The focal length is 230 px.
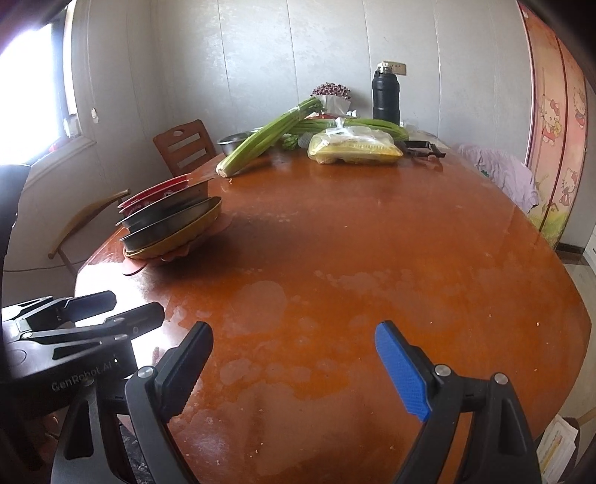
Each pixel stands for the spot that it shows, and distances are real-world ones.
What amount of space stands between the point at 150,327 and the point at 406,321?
198 millimetres

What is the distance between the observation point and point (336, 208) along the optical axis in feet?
1.092

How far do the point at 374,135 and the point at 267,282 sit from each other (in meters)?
0.498

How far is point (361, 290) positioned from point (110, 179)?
1283mm

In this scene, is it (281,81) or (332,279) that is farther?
(281,81)

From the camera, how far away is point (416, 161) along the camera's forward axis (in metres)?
0.523

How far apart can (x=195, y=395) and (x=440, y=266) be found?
0.866ft

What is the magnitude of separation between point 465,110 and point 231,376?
5.061 feet

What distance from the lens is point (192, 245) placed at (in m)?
0.252

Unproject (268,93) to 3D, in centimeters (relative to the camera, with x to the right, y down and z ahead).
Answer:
(-16.3, -84.6, 110.0)

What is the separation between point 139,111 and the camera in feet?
3.165

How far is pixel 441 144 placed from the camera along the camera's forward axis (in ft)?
2.347

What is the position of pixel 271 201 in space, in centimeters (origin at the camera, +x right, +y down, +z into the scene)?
(-4.4, -6.6, 37.2)

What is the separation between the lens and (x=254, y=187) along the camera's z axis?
0.435 m

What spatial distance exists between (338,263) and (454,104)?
135.2cm

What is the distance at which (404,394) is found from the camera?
0.232ft

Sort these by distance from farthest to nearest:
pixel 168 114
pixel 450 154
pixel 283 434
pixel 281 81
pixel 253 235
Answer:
pixel 168 114, pixel 281 81, pixel 450 154, pixel 253 235, pixel 283 434

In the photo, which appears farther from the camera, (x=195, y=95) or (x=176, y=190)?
(x=195, y=95)

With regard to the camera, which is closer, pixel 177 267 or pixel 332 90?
pixel 177 267

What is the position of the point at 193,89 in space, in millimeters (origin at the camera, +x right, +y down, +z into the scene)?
(-643, -978, 1105)

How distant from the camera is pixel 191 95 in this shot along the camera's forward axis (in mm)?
1128

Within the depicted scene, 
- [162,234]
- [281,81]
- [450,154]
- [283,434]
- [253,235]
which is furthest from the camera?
[281,81]

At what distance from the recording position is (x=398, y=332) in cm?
9.5
